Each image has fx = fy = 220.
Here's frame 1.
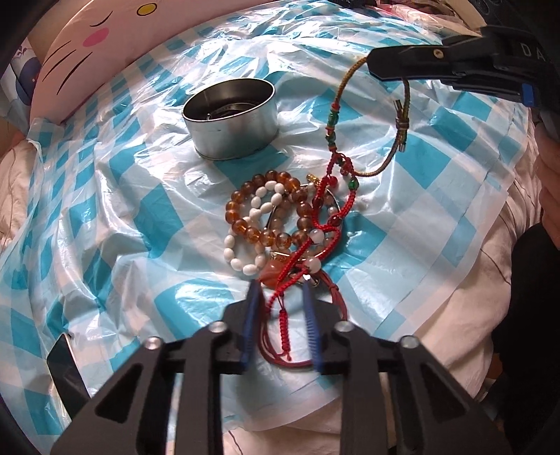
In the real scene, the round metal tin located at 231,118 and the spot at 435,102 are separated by 9 inches, point to point.
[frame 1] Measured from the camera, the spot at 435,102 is 7 inches away.
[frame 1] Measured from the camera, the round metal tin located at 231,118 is 6 inches away.
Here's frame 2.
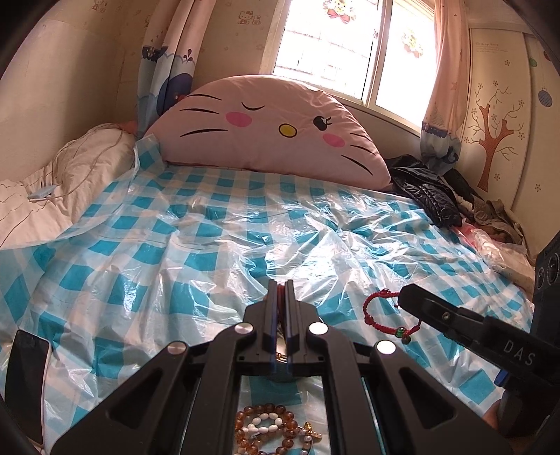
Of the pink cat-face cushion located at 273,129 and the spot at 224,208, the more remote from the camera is the pink cat-face cushion located at 273,129.
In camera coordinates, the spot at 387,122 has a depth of 41 inches.
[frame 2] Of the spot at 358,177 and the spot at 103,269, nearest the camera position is the spot at 103,269.
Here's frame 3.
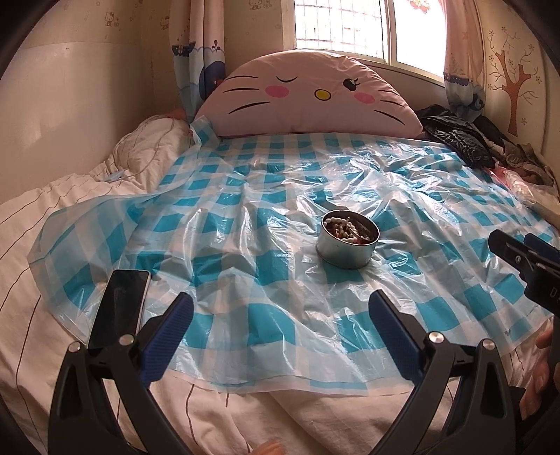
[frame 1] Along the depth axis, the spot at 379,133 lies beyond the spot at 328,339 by 4 inches.
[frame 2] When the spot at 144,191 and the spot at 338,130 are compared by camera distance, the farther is the spot at 338,130.
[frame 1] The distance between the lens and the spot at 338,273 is 5 inches.
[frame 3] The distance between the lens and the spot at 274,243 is 13 inches.
